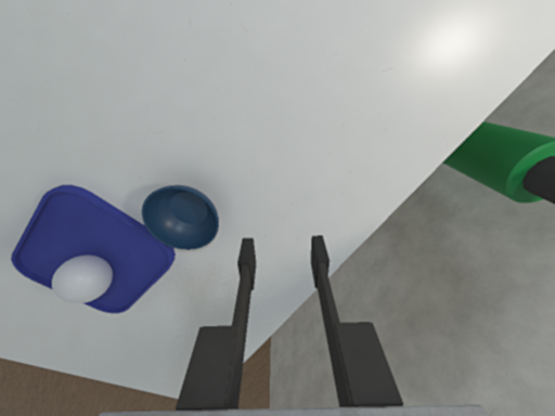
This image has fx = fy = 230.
* **the surface at [326, 392] z distance from camera:** 61 cm
* **the ball near [81, 278] distance from the bowl near [180, 217]:** 17 cm
* **the tray near [97, 234] range from camera:** 37 cm
* **distance camera to the ball near [81, 278]:** 34 cm
* **3D distance between the tray near [97, 234] and the surface at [457, 293]:** 65 cm
* **the surface at [203, 135] to the surface at [326, 392] dist:** 70 cm
* **more remote of the bowl near [180, 217] and the surface at [203, 135]:** the bowl near [180, 217]
* **farther item, the surface at [195, 51] vs the surface at [457, 293]:** the surface at [457, 293]
